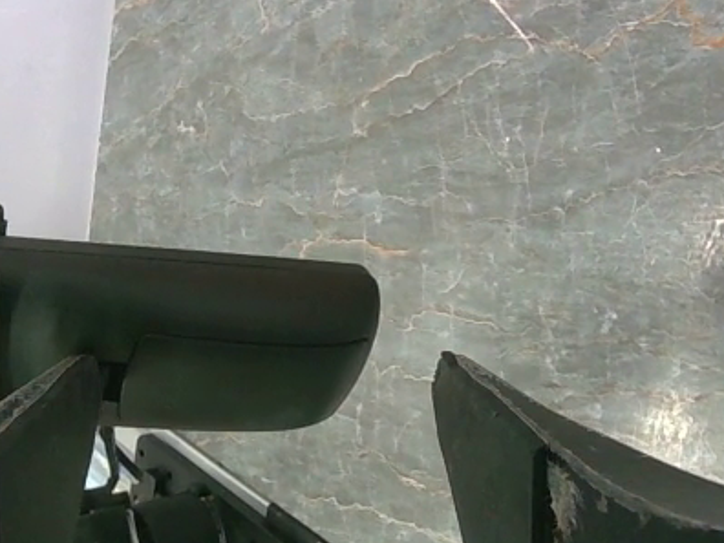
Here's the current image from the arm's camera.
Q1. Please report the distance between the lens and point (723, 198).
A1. Point (723, 198) sits 29.1 centimetres from the camera.

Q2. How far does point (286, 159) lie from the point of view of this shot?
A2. Point (286, 159) sits 45.0 centimetres from the camera.

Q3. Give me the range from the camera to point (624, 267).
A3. The depth of point (624, 267) is 31.5 centimetres.

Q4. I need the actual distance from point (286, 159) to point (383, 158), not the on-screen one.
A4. Taking depth into account, point (286, 159) and point (383, 158) are 7.8 centimetres apart.

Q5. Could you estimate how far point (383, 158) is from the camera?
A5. The range from the camera to point (383, 158) is 40.0 centimetres.

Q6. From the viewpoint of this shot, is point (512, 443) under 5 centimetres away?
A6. No.

